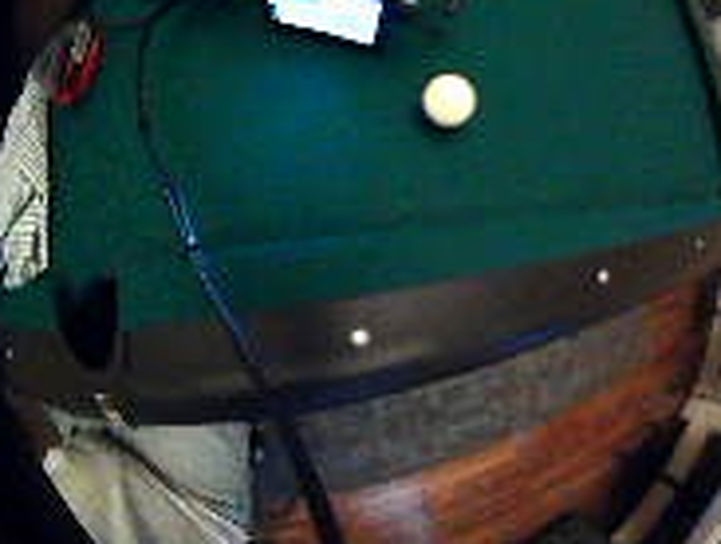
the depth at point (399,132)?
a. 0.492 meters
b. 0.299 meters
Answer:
b. 0.299 meters
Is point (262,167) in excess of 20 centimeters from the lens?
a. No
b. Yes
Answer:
b. Yes
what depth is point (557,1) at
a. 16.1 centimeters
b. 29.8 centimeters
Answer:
b. 29.8 centimeters
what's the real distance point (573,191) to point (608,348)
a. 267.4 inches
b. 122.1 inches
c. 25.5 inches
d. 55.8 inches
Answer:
d. 55.8 inches
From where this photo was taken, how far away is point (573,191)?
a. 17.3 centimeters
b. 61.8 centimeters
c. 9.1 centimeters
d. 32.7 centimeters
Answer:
d. 32.7 centimeters
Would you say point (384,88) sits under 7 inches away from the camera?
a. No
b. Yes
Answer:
a. No
